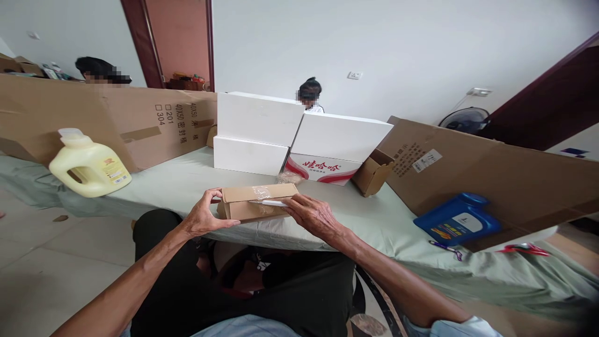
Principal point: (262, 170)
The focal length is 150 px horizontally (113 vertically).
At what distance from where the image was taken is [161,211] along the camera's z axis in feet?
1.644

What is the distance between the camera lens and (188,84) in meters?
4.830

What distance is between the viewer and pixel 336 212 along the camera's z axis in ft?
2.022

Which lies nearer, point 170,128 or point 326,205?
point 326,205

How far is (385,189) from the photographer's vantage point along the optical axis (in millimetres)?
814

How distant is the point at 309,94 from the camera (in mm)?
1163

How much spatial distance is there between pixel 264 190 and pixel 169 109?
0.657 metres

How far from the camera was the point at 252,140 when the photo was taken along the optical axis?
656 mm

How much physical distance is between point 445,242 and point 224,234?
0.787 meters

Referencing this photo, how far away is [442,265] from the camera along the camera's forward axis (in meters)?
0.462

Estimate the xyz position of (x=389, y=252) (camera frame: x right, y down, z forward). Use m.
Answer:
(0.409, 0.352, 0.475)

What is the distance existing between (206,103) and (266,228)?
0.879m

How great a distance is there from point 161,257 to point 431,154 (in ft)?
3.432

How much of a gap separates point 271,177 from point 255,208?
1.362ft

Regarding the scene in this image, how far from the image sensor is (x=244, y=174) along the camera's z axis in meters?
0.755

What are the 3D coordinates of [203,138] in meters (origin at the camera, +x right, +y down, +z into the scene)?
(-0.382, -0.268, 0.962)

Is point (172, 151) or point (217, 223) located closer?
point (217, 223)

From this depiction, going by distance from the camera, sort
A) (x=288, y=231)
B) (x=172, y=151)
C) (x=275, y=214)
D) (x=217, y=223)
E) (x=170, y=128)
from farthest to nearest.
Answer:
(x=172, y=151) → (x=170, y=128) → (x=288, y=231) → (x=275, y=214) → (x=217, y=223)

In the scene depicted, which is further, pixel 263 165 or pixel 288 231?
pixel 263 165

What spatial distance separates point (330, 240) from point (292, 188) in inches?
7.15

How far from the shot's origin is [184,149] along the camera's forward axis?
87.8 cm

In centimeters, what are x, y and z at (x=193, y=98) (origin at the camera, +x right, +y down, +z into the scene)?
(-33.8, -46.5, 72.7)

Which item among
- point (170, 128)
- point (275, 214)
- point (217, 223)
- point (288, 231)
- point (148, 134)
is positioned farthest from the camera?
point (170, 128)
